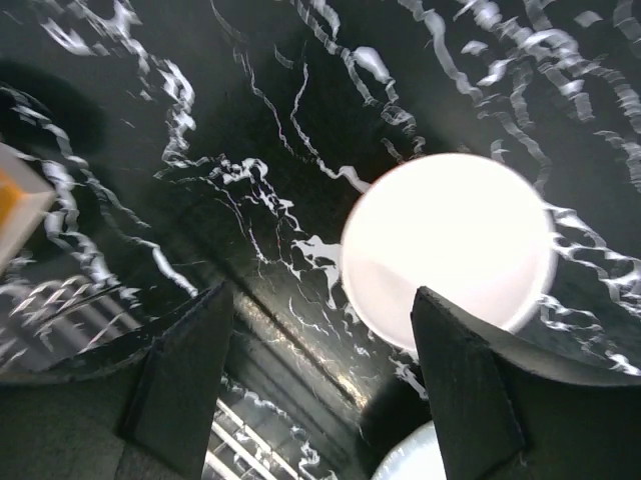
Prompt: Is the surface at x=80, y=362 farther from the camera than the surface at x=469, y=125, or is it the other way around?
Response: The surface at x=469, y=125

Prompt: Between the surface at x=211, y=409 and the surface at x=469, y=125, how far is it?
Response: 0.226 m

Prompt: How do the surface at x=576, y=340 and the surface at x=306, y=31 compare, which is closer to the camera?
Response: The surface at x=306, y=31

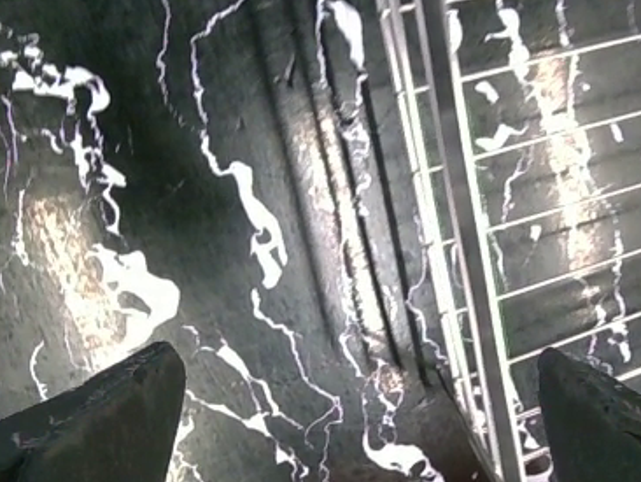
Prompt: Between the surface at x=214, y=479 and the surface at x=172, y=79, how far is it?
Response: 0.166 m

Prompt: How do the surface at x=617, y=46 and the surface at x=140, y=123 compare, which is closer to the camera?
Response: The surface at x=140, y=123

